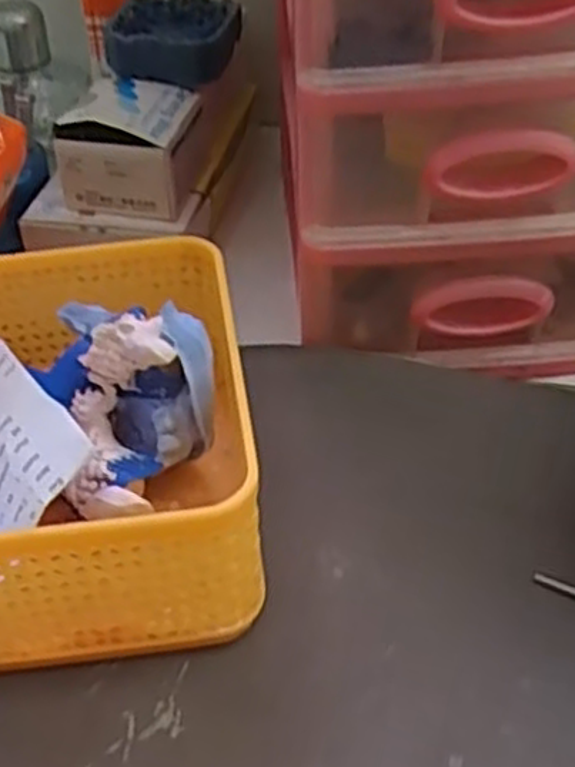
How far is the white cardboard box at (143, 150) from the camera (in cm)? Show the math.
Edges: (52, 142), (213, 142)
Actual span ≈ 7.3 cm
Span in pixels = 213 - 52 = 161 px
Focal length ≈ 930 px
Depth = focal length * actual span / span in pixels = 930 * 7.3 / 161 = 42.2 cm
